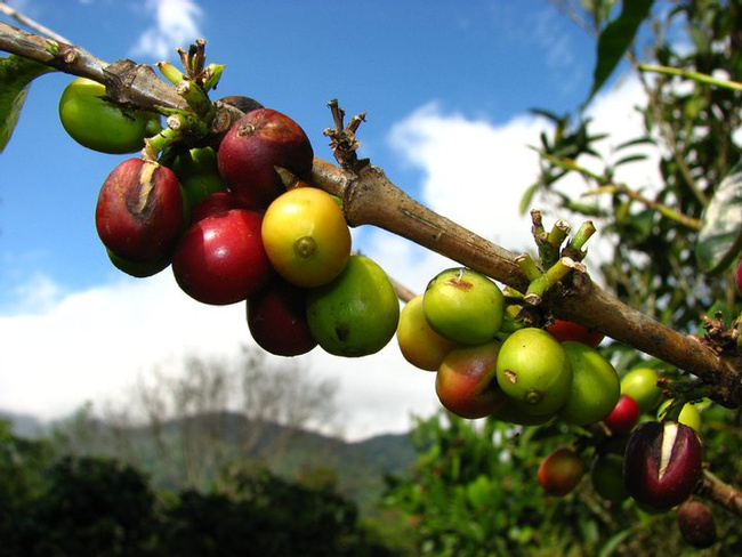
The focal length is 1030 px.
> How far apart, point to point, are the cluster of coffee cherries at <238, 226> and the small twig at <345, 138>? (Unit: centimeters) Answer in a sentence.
The Euclidean distance from the cluster of coffee cherries at <238, 226> to the small twig at <345, 138> measures 2.0 centimeters.
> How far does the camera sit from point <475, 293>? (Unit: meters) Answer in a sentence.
The range from the camera to point <475, 293> is 0.149 meters.
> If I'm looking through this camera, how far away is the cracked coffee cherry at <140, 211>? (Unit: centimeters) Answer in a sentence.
The cracked coffee cherry at <140, 211> appears at a camera distance of 14.1 centimeters.
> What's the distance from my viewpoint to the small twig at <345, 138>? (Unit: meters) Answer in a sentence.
The distance from the camera to the small twig at <345, 138> is 0.145 meters.
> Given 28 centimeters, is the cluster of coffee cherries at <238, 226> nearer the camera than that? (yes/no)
Yes.
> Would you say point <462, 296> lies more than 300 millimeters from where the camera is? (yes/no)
No.
